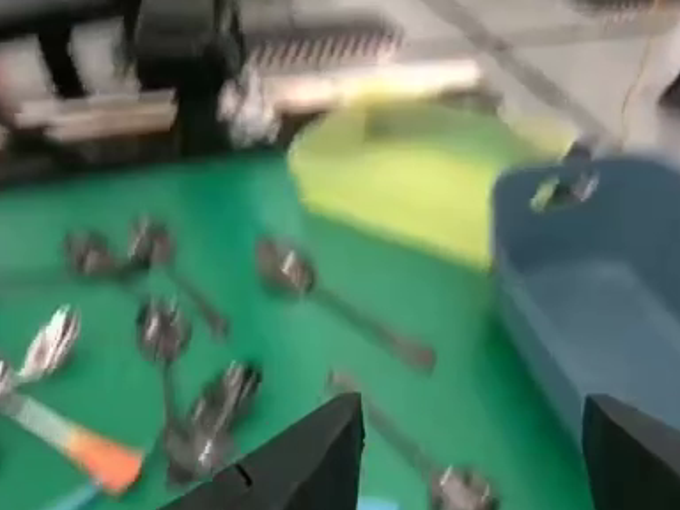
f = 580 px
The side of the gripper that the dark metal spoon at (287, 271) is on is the left.
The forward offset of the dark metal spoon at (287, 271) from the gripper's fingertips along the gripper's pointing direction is 41 cm.
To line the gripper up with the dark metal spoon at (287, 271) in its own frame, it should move 13 cm to the left and 8 cm down.
